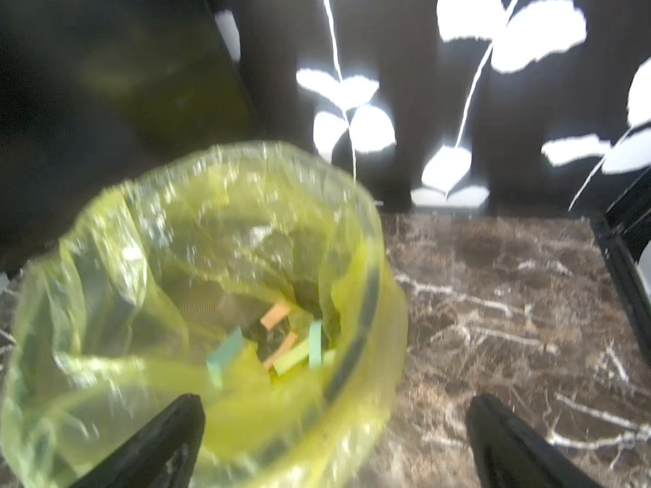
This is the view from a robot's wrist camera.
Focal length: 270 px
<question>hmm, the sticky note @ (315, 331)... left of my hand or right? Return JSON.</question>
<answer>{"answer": "left"}</answer>
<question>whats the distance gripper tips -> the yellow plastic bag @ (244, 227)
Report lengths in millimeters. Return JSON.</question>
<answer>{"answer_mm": 242}</answer>
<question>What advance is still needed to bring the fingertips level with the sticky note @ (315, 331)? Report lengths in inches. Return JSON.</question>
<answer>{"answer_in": 8.8}</answer>
